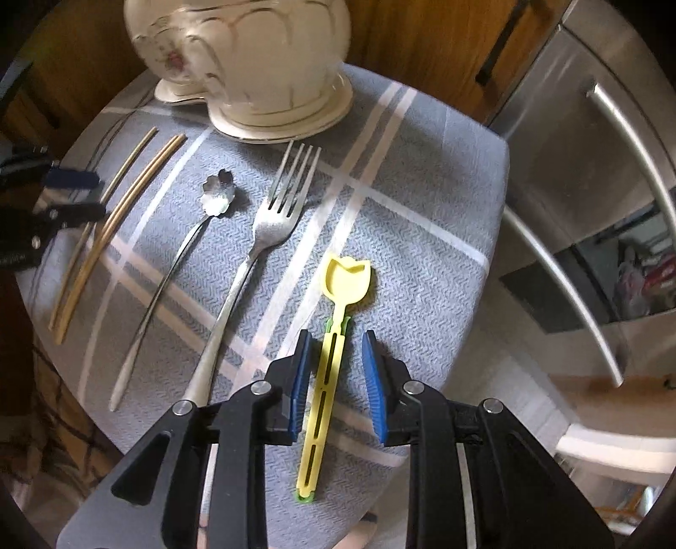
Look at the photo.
In camera coordinates, the yellow tulip-shaped plastic spoon located at [334, 338] has a depth of 13 centimeters.
Measured from the camera, the spot at [230, 376] is 12 centimeters away.
Of the spot at [274, 395] and the spot at [360, 177], the one in front from the camera's view is the spot at [274, 395].
The camera sees the spot at [312, 358] at a depth of 13 centimeters.
From the viewpoint of this photo, the spot at [143, 111] is 16 centimeters away.
The distance of the yellow tulip-shaped plastic spoon located at [334, 338] from the spot at [274, 395] is about 5 centimeters.
